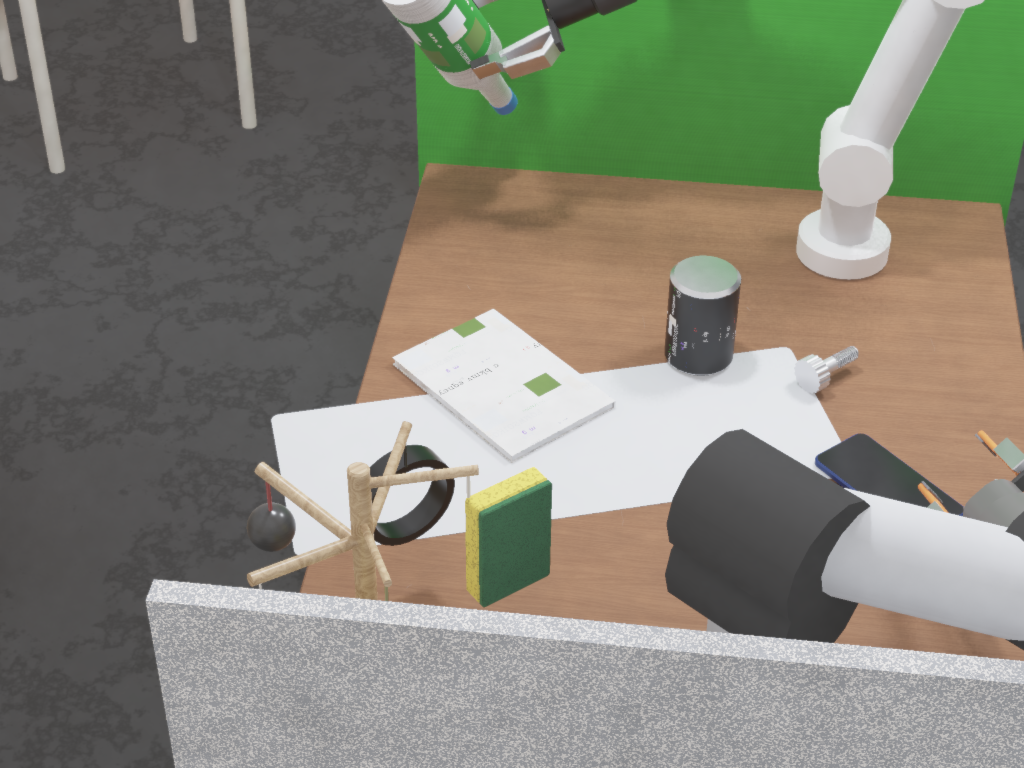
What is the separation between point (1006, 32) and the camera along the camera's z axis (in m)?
2.04

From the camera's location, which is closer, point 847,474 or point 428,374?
point 847,474

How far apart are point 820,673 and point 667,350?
2.573 feet

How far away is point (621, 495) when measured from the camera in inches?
69.92

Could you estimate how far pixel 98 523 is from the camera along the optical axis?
8.721 feet

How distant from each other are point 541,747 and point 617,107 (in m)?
1.08

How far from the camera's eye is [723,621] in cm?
142.7

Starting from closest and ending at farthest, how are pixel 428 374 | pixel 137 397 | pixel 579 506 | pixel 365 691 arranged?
pixel 365 691
pixel 579 506
pixel 428 374
pixel 137 397

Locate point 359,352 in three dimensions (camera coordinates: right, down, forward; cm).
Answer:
(-25.2, -5.2, 297.5)

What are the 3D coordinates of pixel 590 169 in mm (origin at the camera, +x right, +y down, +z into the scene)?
(97, -264, 2222)

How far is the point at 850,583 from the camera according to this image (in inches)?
54.09

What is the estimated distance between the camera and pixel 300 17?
3.87m

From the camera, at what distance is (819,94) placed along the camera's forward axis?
6.948ft

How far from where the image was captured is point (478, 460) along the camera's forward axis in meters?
1.81

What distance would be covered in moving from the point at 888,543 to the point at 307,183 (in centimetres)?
216.8

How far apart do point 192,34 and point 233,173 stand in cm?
52.7

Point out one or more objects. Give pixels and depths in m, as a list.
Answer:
- bolt (820, 369): 1.878 m
- bottle (455, 44): 1.938 m
